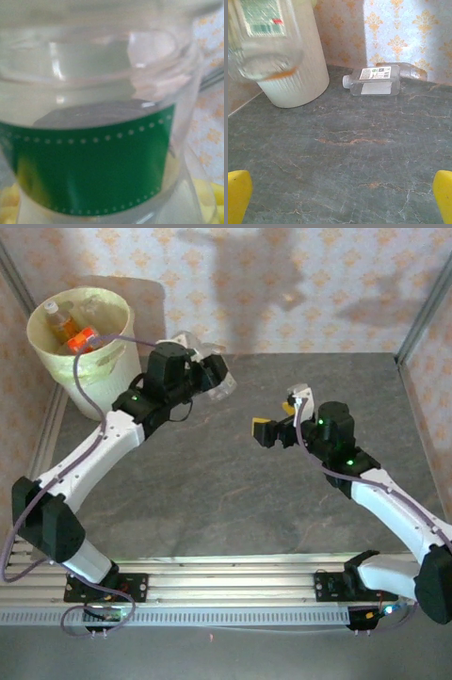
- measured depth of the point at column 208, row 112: 28 inches.
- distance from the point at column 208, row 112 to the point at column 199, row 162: 8 inches.
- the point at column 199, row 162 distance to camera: 27 inches.
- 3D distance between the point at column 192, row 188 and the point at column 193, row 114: 29 inches.
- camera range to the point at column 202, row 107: 28 inches.
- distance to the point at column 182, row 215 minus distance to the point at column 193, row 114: -27 inches.
